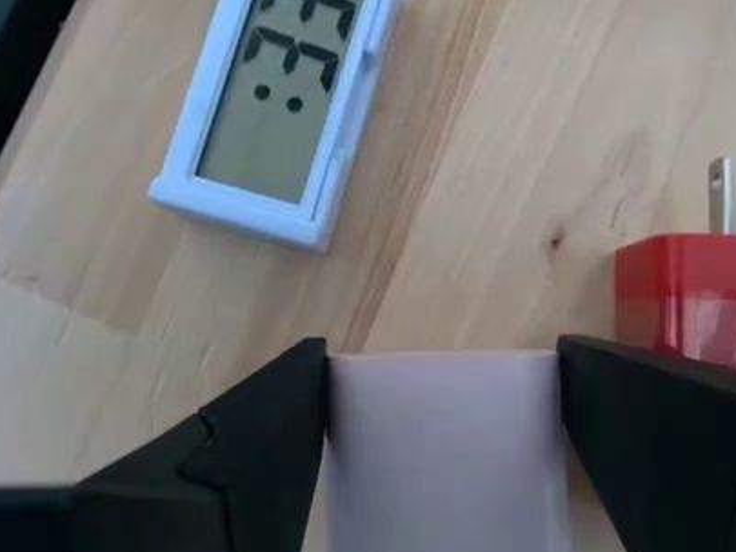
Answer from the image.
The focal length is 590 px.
I want to know how far the spot at column 469, row 118 is from the camera. Answer in a sentence. It's roughly 12.6 centimetres from the lens.
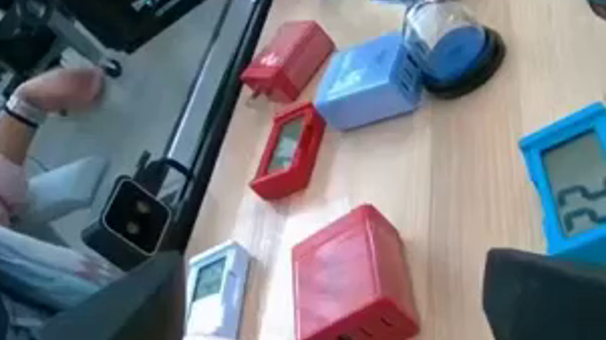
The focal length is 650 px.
I want to know how far the spot at column 266, row 324 is from the camera. Answer in a sentence. It's roughly 32.5 centimetres from the lens.
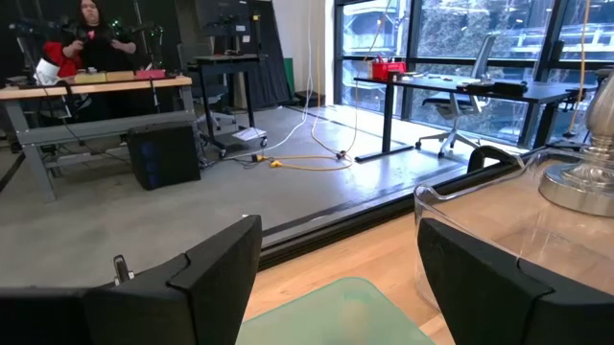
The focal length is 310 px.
I want to know how far the spot at column 83, row 199 is from the camera. Answer in a sentence. It's roughly 238.8 centimetres from the lens.
